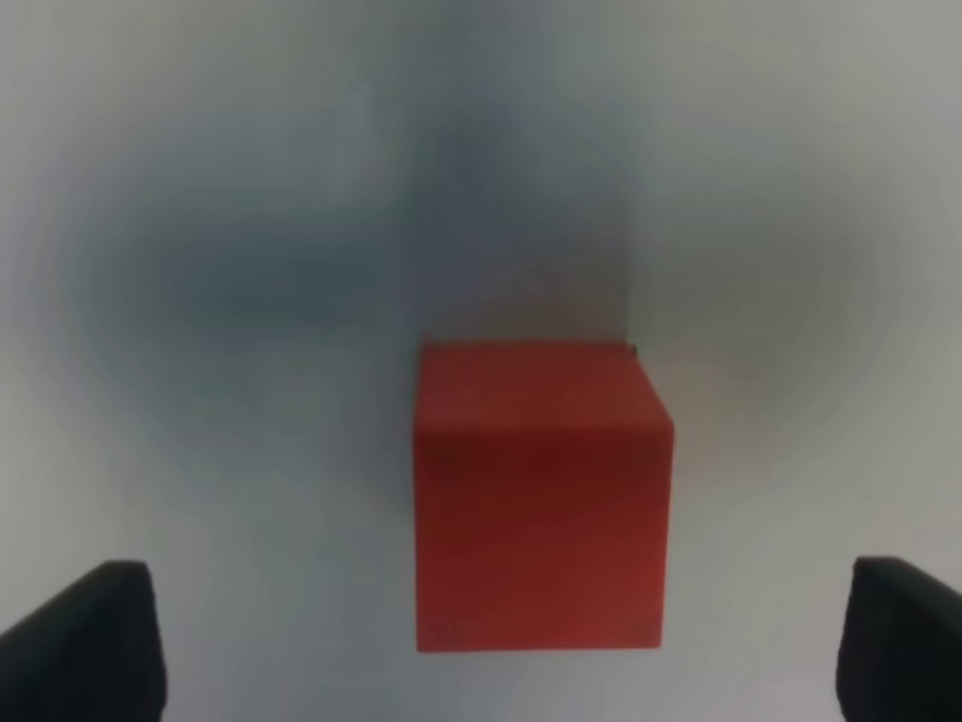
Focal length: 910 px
the red cube seen at (541, 498) depth value (meters) = 0.148
the red cube seen at (541, 498) sideways correction (meters; use signs: + is left) = -0.005
